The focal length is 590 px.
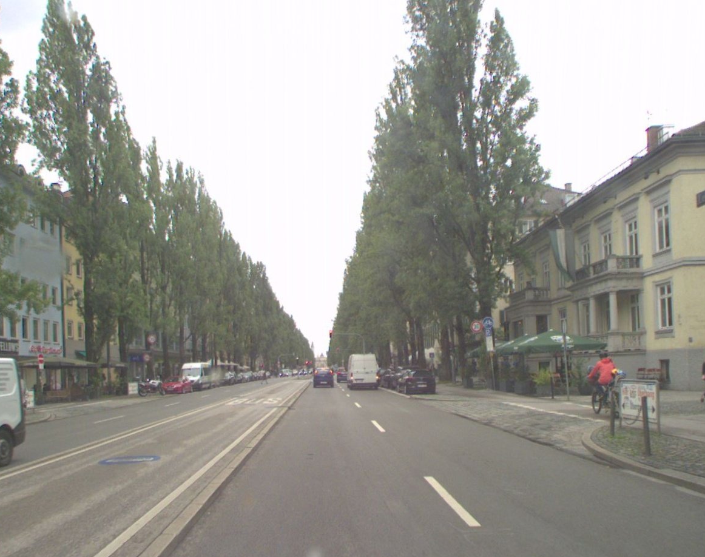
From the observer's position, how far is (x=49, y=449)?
11946 mm

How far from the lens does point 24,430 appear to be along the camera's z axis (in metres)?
10.5

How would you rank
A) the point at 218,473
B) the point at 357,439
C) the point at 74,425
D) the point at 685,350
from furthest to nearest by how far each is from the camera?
the point at 685,350, the point at 74,425, the point at 357,439, the point at 218,473

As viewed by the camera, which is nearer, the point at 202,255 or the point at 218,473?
the point at 218,473

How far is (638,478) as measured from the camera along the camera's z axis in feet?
25.2

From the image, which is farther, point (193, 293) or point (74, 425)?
point (193, 293)

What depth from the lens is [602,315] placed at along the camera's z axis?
34917 millimetres

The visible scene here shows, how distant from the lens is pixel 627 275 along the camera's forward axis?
30.5 metres

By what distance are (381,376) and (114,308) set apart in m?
20.9

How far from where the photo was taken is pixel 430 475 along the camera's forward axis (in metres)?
7.87

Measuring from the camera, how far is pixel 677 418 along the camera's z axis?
1448cm

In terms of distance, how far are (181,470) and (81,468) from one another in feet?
5.48

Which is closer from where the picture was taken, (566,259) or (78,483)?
(78,483)

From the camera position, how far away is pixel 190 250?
62717mm

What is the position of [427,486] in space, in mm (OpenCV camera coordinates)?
(923, 2610, 7260)

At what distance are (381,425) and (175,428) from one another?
5.37 meters

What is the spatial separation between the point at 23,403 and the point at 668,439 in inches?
468

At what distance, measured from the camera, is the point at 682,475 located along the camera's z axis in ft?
24.2

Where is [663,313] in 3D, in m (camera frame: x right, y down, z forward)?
(14.65, 1.84, 29.23)

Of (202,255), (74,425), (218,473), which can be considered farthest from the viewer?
(202,255)

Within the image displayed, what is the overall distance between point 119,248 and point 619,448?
3806cm

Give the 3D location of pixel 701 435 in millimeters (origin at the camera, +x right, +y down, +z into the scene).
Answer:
(6425, 2931, 11105)

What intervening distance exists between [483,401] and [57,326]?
39682 mm
